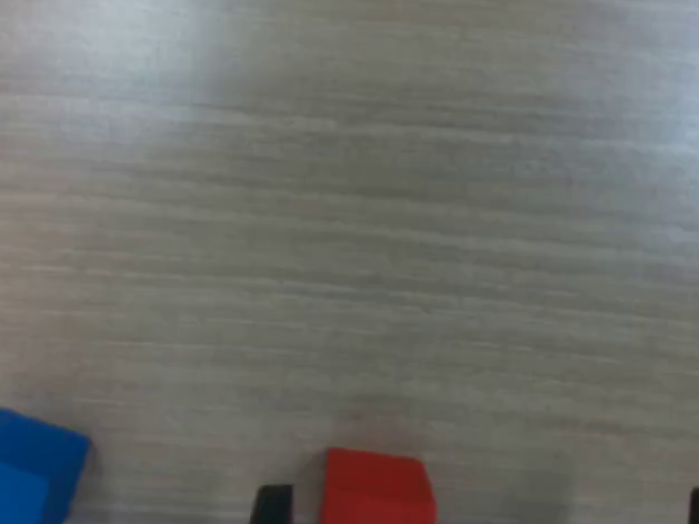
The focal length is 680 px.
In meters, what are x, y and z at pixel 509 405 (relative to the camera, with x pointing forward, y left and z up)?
(0.178, -0.042, -0.038)

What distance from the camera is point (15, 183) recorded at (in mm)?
170

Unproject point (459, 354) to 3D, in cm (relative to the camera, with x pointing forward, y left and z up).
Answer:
(17.6, -2.9, -2.4)

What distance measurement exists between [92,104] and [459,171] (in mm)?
92

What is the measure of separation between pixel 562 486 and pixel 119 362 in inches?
4.72

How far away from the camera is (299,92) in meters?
0.169

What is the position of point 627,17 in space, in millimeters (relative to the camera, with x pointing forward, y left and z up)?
(168, -68, 60)

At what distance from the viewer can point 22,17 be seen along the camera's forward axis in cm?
16.6

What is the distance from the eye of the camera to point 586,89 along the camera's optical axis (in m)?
0.170

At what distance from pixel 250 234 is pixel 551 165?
0.078 m

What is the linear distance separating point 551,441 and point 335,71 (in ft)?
0.361

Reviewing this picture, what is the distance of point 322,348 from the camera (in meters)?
0.176

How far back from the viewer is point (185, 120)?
0.169 meters

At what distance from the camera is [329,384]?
17.6 cm

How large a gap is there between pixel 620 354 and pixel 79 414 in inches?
5.52

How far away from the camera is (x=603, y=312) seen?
176 mm

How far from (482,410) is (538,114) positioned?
7.7cm

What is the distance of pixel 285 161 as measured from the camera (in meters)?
0.171
